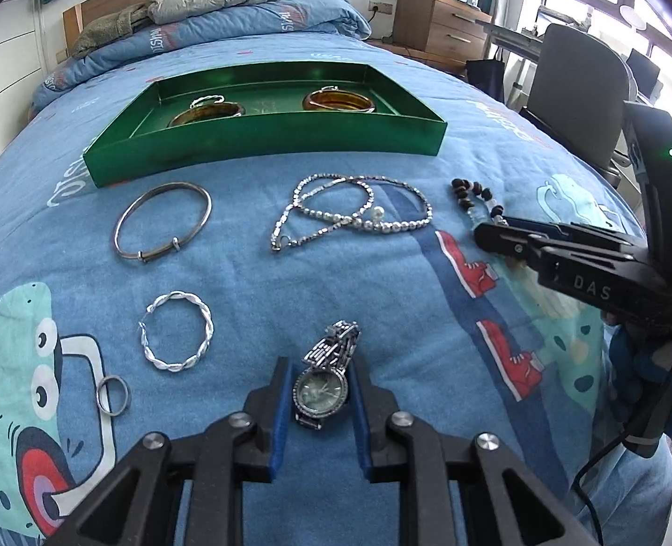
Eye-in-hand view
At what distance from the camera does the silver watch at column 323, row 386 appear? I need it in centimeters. It's about 11.0 centimeters away.
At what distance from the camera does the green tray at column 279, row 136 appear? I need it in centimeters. It's about 19.3 centimeters away.
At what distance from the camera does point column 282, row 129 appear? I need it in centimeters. It's about 18.9 centimeters away.
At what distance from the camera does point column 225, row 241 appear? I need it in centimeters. It's about 15.1 centimeters away.
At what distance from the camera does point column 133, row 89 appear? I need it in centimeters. It's about 37.5 centimeters away.
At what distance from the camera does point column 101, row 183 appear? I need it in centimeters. It's about 17.1 centimeters away.
